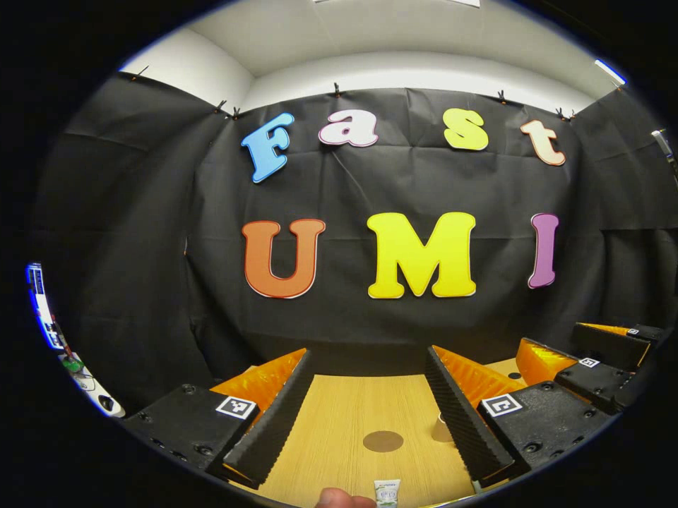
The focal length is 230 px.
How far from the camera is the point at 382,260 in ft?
2.198

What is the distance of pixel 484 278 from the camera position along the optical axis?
629mm

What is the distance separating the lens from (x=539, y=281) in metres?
0.539

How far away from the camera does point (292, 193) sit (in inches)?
28.69

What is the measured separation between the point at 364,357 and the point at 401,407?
9.20 inches

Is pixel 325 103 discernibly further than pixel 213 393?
Yes

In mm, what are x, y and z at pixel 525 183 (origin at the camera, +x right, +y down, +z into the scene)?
(660, -304, 573)

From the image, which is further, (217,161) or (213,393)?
(217,161)

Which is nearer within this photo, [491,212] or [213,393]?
[213,393]

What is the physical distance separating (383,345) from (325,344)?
0.612ft

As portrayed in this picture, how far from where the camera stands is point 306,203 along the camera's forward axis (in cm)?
72.1

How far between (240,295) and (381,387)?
1.889ft

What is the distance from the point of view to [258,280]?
0.720 m

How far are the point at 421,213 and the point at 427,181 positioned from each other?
13.1 cm

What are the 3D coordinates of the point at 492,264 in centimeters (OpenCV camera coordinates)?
(50.4, 3.6, 62.2)

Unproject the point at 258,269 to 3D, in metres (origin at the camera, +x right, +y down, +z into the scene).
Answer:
(-0.273, 0.055, 0.722)

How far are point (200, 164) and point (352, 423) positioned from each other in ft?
3.558

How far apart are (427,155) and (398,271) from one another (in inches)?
18.55

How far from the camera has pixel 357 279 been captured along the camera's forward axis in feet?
2.222

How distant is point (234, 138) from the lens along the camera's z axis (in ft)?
2.582

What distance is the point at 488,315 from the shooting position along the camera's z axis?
612 mm
